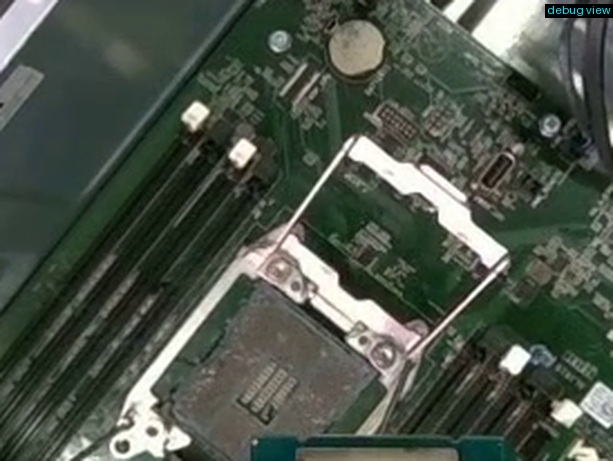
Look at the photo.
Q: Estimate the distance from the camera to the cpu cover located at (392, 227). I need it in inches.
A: 12.4in
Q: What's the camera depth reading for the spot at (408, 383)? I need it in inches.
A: 12.2in
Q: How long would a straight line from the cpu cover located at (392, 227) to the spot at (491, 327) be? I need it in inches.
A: 1.9in
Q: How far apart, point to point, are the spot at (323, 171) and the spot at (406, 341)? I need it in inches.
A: 2.6in
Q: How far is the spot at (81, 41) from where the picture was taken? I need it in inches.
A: 8.5in
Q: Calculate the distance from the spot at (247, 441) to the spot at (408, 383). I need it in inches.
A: 2.3in
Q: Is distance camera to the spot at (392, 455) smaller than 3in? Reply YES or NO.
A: NO
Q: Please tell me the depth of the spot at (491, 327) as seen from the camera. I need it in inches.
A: 12.2in
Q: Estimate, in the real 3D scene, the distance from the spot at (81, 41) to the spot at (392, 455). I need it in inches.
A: 4.9in
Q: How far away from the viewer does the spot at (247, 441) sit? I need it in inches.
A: 12.2in
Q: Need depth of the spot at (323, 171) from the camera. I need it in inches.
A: 12.4in
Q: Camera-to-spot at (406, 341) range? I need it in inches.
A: 12.0in
